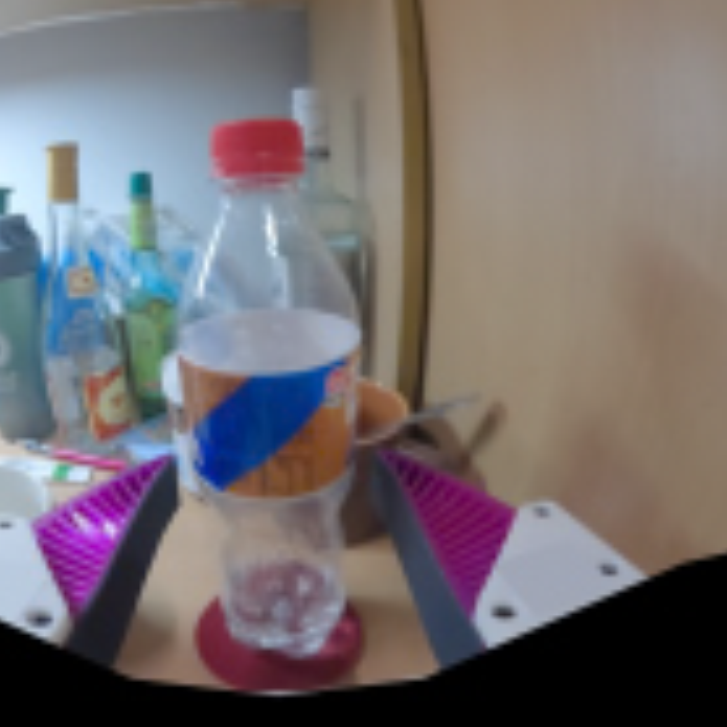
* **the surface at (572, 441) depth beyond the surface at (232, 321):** 9.4cm
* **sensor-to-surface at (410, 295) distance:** 33.4cm
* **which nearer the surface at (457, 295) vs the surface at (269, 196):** the surface at (269, 196)
